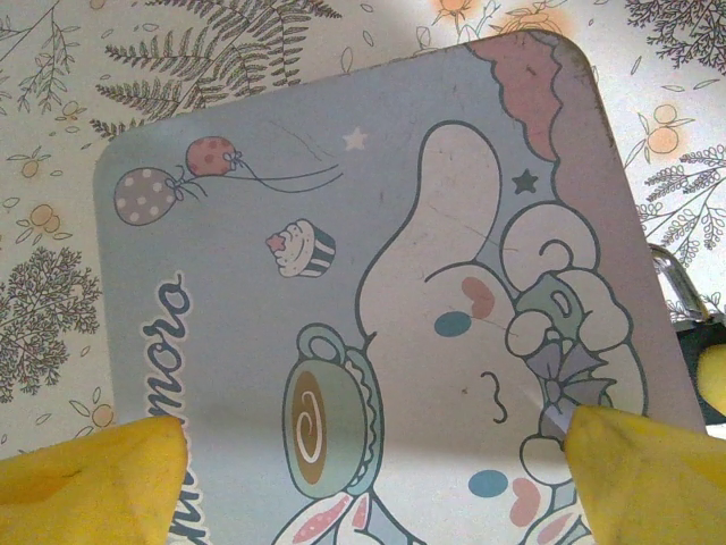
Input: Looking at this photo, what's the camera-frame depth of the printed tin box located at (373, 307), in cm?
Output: 10.0 centimeters
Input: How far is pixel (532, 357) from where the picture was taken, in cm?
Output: 9.5 centimeters
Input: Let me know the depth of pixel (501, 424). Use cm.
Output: 9.4 centimeters
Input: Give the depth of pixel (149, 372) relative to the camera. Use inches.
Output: 4.1 inches
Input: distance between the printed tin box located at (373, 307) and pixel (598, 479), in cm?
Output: 5.5 centimeters
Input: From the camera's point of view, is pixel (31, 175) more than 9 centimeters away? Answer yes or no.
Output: Yes
